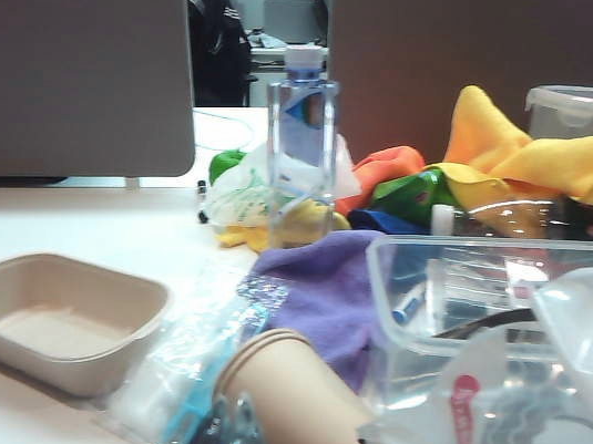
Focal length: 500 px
Seen from the camera, the tipped paper cup seen at x=308, y=396 lies at a depth of 11 inches.
From where the picture was taken, the beige tray seen at x=51, y=320 is about 17 inches away.
The camera is separated from the point at x=538, y=363 by 9 inches.
The camera is separated from the point at x=198, y=202 by 29 inches.
From the viewpoint of this photo, the point at x=258, y=134 is 45 inches away.
